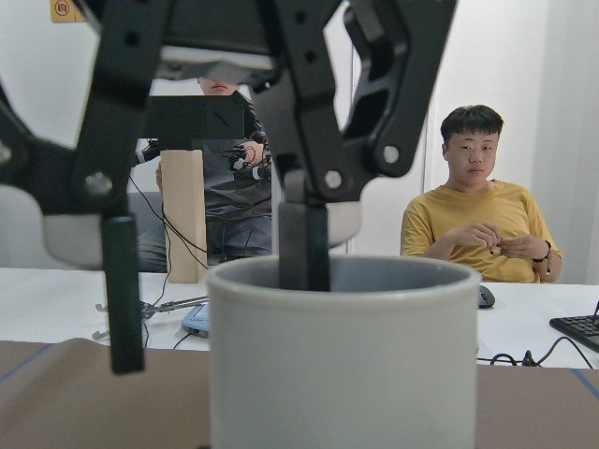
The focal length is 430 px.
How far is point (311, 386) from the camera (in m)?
0.108
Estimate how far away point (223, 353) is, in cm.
12.2
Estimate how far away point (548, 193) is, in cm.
244.7
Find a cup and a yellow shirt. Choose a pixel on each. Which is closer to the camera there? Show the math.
Cup: at (365, 364), depth ~ 10.7 cm
Yellow shirt: at (508, 206), depth ~ 152.6 cm
Comparison: 10.7 < 152.6
Answer: cup
